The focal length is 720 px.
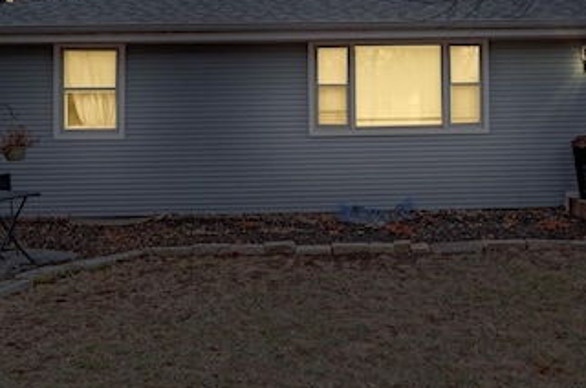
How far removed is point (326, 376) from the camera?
170 inches

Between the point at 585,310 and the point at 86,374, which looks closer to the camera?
the point at 86,374

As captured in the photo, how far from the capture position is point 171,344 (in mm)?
4984

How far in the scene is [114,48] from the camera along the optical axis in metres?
10.1

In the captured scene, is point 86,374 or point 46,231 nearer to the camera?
point 86,374

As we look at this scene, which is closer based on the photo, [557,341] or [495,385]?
[495,385]

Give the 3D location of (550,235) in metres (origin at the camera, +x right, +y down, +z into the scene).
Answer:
(3.05, 0.49, 8.36)

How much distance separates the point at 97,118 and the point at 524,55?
607 centimetres

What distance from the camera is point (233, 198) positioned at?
1023 cm

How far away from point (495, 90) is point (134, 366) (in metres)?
6.96

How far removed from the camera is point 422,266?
723 cm

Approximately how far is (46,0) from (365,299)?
774cm

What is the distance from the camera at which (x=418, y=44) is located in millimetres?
9847

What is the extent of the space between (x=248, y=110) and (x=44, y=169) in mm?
2910

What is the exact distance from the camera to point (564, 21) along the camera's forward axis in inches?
360

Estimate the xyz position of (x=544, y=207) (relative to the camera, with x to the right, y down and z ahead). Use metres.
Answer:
(3.55, 0.20, 9.92)

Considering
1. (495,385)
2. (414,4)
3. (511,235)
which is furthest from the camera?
(414,4)

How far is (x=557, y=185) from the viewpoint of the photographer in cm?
990

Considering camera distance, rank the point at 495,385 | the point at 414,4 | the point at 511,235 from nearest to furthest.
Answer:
the point at 495,385 < the point at 511,235 < the point at 414,4

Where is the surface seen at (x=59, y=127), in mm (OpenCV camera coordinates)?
(-3219, -944, 10191)

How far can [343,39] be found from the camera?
31.5 ft

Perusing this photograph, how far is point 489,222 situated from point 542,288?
10.0 ft

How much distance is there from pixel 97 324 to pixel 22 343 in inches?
21.9
